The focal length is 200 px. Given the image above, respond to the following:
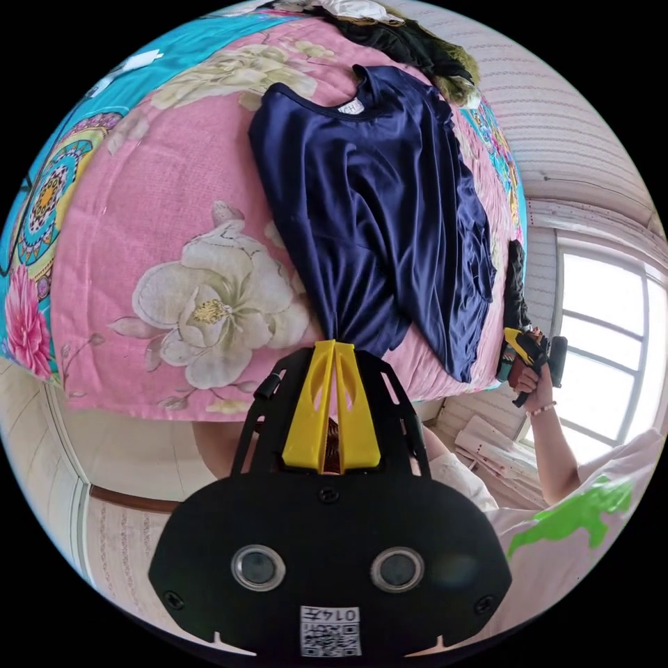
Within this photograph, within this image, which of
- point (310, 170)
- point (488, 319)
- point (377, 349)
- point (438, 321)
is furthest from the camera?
point (488, 319)

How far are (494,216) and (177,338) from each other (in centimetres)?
84.8

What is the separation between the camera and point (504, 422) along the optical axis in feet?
4.63

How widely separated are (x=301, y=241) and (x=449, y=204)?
28.6 cm

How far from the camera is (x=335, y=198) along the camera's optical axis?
14.2 centimetres

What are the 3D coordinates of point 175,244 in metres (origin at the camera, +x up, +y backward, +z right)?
(0.065, -0.096, -0.111)

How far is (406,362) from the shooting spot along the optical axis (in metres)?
0.29

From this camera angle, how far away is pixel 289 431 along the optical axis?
2.73 inches

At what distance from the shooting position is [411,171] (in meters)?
0.19

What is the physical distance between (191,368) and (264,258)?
105mm

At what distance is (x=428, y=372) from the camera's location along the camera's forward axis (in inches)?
14.00

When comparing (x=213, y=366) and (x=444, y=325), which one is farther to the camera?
(x=444, y=325)

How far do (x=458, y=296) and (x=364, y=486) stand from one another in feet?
1.29

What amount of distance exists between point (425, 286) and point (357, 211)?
14.4 centimetres

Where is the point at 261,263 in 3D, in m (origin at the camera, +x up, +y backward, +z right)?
(0.058, -0.136, -0.057)

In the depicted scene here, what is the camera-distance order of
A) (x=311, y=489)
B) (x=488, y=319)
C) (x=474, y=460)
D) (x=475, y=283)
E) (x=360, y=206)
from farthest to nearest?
1. (x=474, y=460)
2. (x=488, y=319)
3. (x=475, y=283)
4. (x=360, y=206)
5. (x=311, y=489)

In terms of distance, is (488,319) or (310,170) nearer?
(310,170)

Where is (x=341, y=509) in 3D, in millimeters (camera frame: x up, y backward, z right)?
(-46, -42, 1)

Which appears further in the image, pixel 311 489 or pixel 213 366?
pixel 213 366

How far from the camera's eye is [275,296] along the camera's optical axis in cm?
15.0

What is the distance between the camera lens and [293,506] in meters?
0.04

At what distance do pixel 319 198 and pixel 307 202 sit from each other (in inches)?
0.43

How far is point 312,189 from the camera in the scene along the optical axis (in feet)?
0.43
